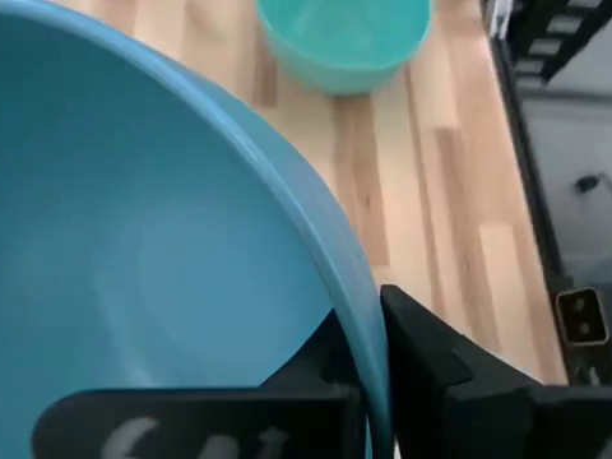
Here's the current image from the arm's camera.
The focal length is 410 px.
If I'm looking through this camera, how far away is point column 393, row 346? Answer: 3.3 inches from the camera.
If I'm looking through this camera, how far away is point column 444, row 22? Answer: 17.4 inches from the camera.
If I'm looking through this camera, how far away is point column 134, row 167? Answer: 5.1 inches from the camera.
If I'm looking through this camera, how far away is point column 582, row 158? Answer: 56.8 inches from the camera.
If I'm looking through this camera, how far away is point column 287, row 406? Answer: 1.4 inches from the camera.
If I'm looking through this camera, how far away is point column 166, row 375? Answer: 5.8 inches from the camera.
